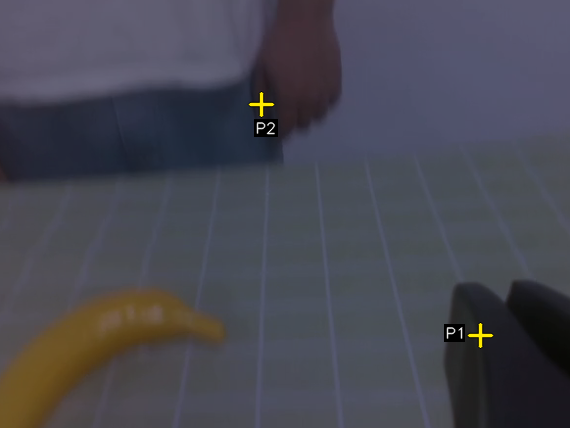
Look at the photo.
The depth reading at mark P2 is 69 cm.
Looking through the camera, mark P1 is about 10 cm away.
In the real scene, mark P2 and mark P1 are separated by 62 cm, point to point.
